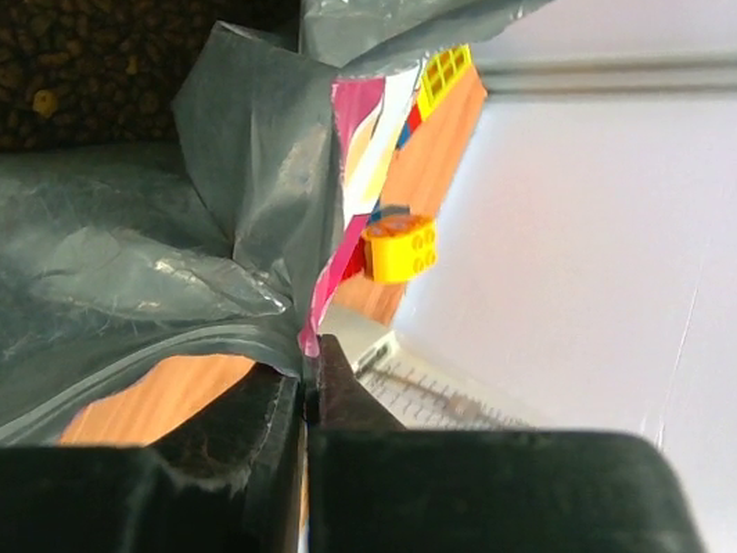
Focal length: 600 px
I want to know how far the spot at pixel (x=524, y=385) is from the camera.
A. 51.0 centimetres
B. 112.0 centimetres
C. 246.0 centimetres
A. 51.0 centimetres
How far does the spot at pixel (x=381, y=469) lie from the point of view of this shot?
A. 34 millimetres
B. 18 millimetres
A. 34 millimetres
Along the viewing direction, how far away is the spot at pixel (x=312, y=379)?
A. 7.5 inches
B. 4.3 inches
B. 4.3 inches
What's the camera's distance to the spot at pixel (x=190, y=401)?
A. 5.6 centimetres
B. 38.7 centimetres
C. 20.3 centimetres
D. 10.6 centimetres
B. 38.7 centimetres
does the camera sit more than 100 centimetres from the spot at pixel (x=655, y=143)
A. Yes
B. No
B. No
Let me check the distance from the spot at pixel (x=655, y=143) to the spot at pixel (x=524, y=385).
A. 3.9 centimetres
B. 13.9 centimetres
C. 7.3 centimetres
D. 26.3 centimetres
D. 26.3 centimetres
